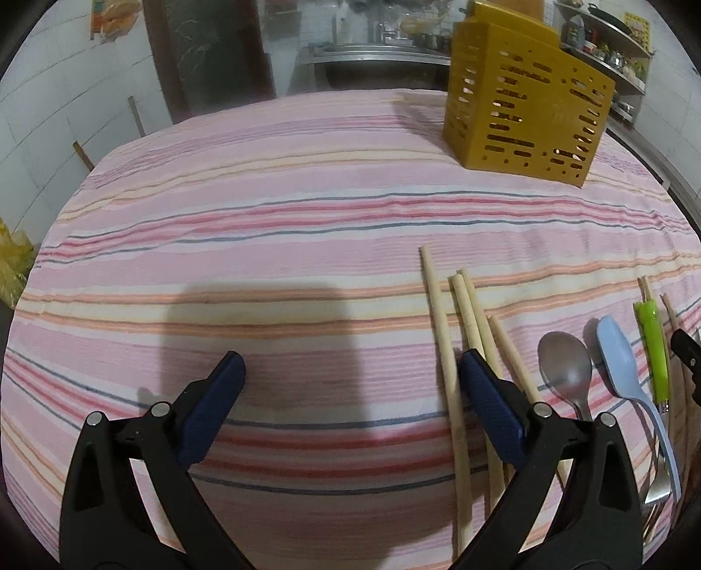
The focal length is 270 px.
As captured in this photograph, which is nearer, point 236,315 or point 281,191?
point 236,315

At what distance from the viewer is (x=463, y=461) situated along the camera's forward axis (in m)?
0.083

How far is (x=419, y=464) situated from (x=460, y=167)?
20.9 centimetres

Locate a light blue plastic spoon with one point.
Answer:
[618,364]

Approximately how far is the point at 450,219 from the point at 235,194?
153mm

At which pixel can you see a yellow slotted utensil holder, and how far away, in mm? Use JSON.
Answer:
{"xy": [526, 105], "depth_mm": 148}

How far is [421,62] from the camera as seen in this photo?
693mm

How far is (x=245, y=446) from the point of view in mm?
90

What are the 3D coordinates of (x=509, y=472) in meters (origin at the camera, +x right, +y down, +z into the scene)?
(0.065, 0.079, 0.075)

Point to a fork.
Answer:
[657, 487]

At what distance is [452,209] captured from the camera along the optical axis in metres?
0.167

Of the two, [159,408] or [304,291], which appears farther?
[304,291]

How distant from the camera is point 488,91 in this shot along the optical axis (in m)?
0.146

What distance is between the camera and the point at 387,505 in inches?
2.96

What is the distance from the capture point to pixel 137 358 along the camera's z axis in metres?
0.109

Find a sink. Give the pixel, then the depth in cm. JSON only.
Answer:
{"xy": [373, 57], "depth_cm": 67.4}

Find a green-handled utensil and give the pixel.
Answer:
(655, 351)

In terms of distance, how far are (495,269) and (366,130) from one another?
0.604 ft

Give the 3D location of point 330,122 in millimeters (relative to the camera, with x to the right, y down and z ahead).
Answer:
(-21, -167, 253)

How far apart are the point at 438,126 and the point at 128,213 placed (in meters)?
0.325

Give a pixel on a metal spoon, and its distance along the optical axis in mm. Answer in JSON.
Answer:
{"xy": [565, 373], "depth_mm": 98}

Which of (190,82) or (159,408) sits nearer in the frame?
(159,408)

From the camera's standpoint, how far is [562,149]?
0.170 m
